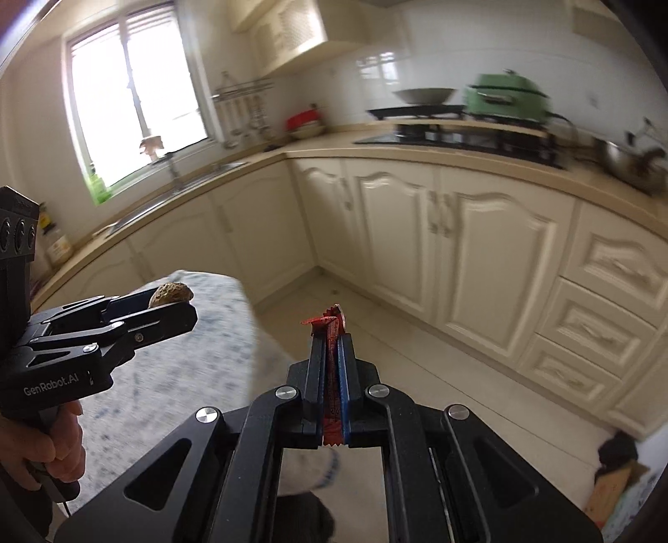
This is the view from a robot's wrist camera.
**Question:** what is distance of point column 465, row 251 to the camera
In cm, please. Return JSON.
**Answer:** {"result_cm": 70.7}

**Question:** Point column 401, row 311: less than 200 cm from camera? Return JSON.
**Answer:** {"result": true}

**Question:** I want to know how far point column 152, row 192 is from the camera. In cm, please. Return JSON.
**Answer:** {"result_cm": 125.7}

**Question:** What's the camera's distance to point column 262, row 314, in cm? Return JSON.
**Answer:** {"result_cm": 140.0}

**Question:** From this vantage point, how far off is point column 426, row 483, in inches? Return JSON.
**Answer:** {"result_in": 1.7}

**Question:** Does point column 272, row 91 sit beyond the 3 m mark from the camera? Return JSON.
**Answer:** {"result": false}

